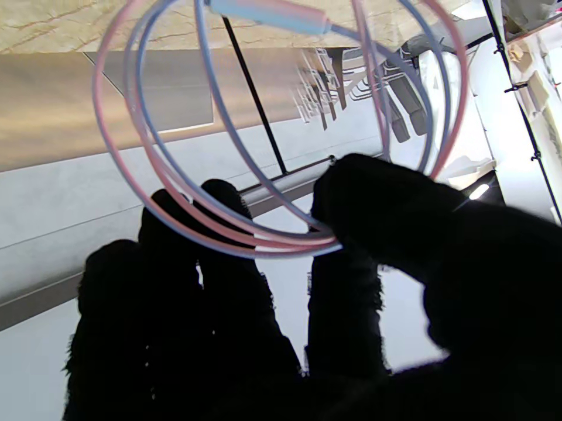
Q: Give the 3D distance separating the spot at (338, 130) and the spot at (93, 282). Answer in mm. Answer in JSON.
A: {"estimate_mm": 859}
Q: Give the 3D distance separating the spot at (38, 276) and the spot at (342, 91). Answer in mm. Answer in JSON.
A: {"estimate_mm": 877}
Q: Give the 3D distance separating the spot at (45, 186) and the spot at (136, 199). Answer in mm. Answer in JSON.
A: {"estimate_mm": 113}
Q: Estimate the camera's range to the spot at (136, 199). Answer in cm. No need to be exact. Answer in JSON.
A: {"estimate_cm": 45}
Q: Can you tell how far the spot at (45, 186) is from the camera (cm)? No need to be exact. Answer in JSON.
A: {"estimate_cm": 38}
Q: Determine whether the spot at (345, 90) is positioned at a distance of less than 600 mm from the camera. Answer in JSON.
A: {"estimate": false}
